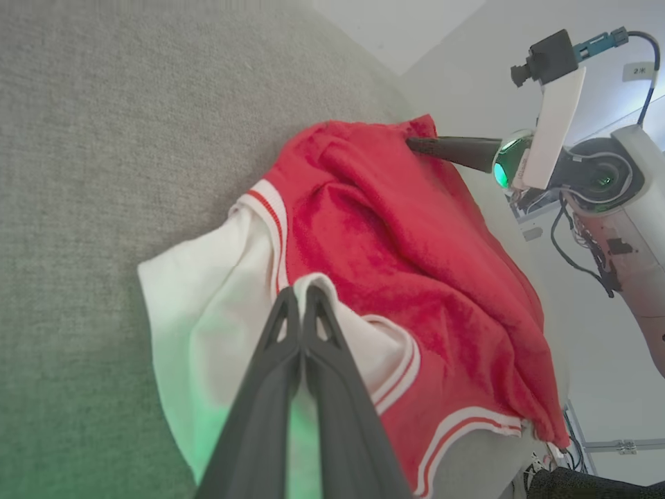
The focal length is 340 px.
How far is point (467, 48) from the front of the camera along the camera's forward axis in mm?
742

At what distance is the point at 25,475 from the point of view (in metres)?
0.080

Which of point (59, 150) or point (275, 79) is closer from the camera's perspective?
point (59, 150)

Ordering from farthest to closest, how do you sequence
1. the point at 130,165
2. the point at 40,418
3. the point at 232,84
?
1. the point at 232,84
2. the point at 130,165
3. the point at 40,418

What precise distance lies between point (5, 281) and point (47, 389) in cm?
3.4

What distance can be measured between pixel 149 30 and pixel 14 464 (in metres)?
0.185

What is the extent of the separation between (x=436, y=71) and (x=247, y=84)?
72.1 centimetres

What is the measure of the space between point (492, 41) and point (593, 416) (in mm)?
1227

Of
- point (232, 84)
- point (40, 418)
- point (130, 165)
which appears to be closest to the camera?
point (40, 418)

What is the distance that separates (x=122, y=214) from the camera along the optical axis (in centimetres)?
12.0

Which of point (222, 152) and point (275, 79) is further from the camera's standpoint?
point (275, 79)

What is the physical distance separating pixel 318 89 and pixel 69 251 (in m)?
0.210

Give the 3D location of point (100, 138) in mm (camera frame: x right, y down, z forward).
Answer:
(-90, -43, 123)

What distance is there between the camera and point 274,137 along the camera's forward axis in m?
0.196

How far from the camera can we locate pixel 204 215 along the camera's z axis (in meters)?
0.143

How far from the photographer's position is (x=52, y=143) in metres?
0.111

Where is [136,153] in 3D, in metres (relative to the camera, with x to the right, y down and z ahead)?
(-0.080, -0.039, 0.131)

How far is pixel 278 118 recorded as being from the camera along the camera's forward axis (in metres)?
0.205

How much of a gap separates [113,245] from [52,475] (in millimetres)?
70

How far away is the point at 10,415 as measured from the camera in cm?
8.3

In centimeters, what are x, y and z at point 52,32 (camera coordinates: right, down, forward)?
(-11.5, -9.0, 12.4)

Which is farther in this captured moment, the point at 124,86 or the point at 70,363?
the point at 124,86

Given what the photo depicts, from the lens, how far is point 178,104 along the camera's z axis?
0.154 metres
